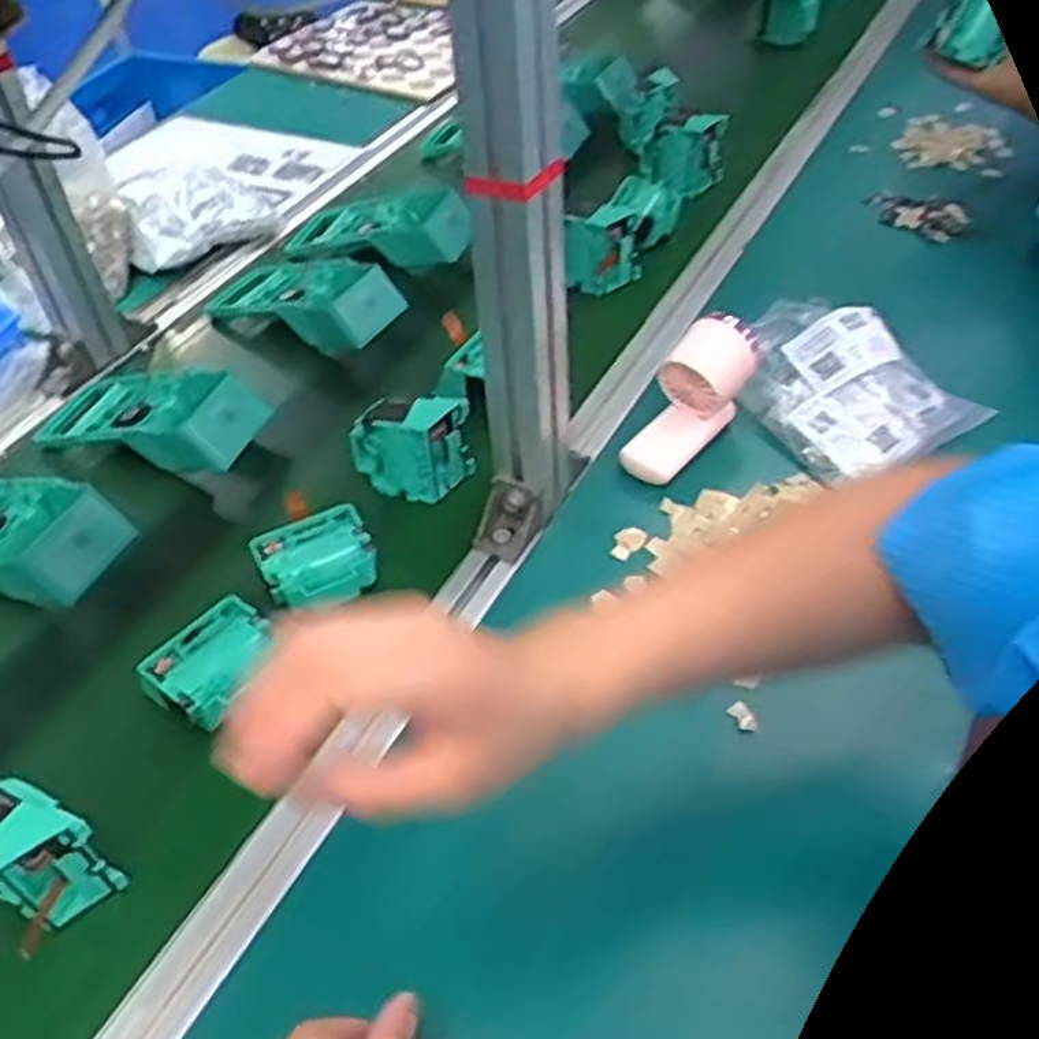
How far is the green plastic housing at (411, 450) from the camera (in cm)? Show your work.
Edges: (351, 456), (473, 457)
Real size ≈ 9.1 cm
Apparent size = √((473 − 351)² + (457 − 456)²) = 122 px
Focal length ≈ 980 px
Distance = focal length × real size / apparent size = 980 × 9.1 / 122 = 73.1 cm
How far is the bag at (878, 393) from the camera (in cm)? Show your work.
Edges: (758, 318), (925, 457)
Real size ≈ 17.1 cm
Apparent size = √((925 − 758)² + (457 − 318)²) = 217 px
Distance = focal length × real size / apparent size = 980 × 17.1 / 217 = 77.2 cm
